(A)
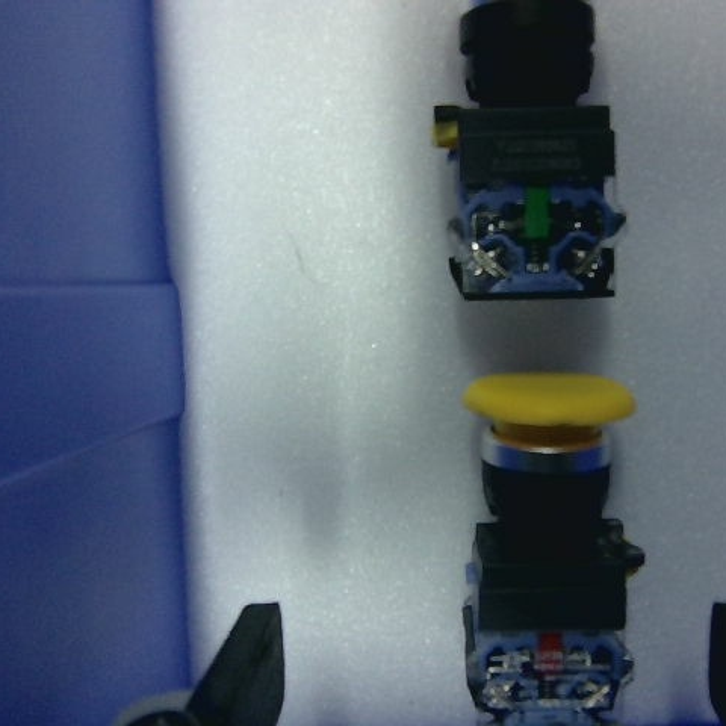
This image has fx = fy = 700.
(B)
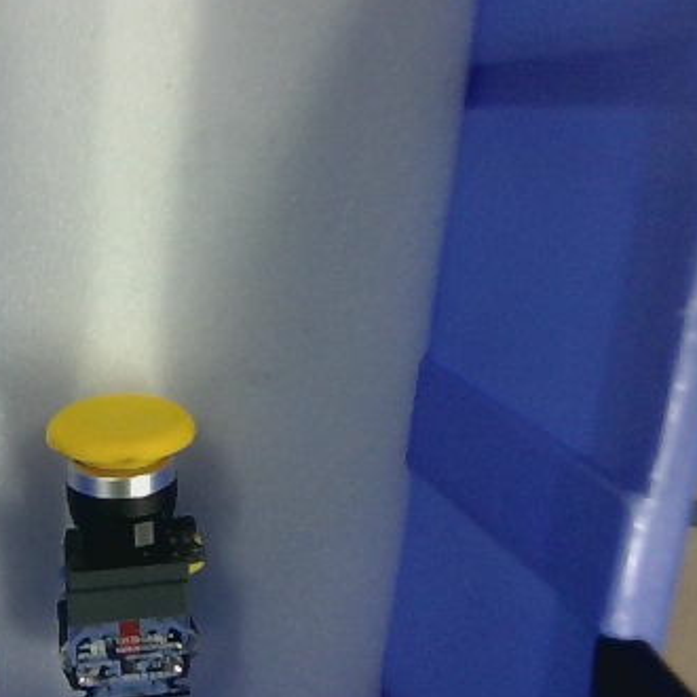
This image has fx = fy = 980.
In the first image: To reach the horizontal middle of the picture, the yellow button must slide left.
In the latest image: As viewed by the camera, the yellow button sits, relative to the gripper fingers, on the left.
